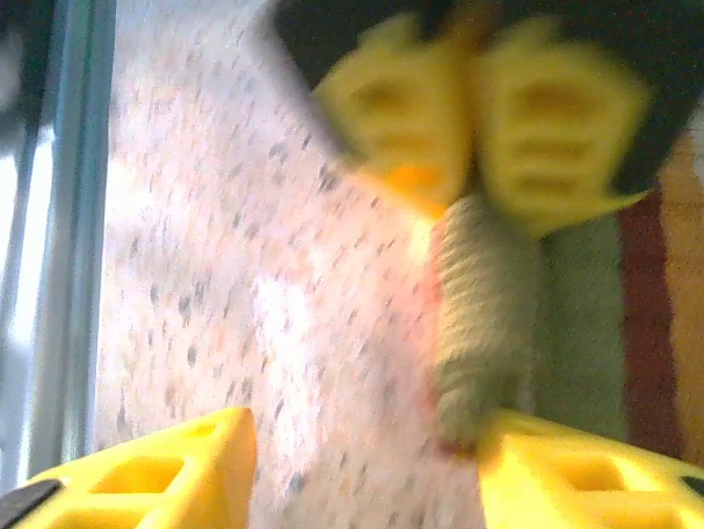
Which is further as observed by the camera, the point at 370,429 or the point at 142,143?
the point at 142,143

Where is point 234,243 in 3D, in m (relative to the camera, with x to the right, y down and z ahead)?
(-0.037, -0.007, 0.143)

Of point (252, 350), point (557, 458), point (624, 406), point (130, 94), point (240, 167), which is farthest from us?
point (130, 94)

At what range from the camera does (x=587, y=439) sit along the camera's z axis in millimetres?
74

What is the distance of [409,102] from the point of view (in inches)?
2.59

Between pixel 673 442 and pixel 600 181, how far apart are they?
0.061m

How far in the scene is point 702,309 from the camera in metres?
0.099

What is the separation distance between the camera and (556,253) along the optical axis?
0.363ft

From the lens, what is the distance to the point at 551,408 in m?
0.101

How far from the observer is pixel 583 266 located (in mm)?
108

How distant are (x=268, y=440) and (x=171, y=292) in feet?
0.186

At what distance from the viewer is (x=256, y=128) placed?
15.7 centimetres

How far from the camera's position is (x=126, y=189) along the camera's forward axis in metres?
0.164

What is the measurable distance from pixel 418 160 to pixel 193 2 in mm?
163

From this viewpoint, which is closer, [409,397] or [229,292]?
[409,397]

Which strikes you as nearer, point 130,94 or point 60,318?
point 60,318

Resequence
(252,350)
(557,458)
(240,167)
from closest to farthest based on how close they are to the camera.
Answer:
(557,458) → (252,350) → (240,167)

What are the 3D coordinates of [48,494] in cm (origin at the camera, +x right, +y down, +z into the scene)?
(-4.1, 3.1, 6.1)

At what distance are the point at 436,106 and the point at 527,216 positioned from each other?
3.5 cm

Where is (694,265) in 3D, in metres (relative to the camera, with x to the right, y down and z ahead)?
(0.079, 0.000, 0.102)

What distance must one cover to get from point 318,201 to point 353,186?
1.2 centimetres

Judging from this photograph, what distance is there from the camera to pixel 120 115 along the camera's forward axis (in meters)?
0.179

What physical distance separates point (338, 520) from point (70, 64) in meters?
0.212
